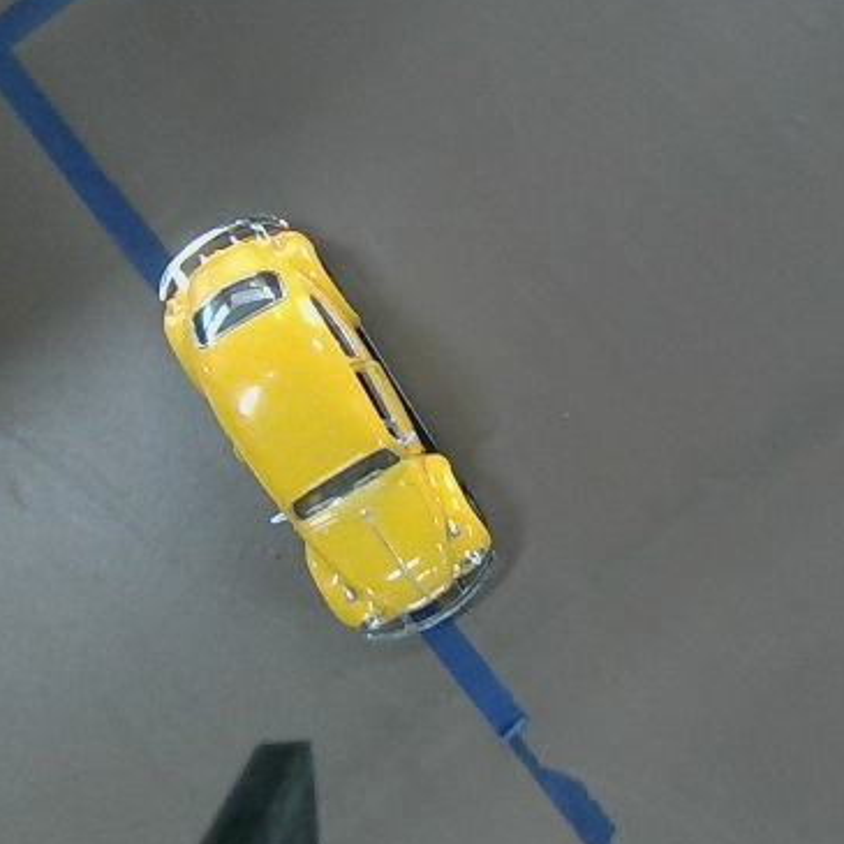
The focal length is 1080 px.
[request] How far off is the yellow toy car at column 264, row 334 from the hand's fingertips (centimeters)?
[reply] 16.1 centimeters.
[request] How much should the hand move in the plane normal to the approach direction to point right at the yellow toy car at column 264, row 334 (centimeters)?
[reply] 8.7 centimeters left / 5.5 centimeters up.
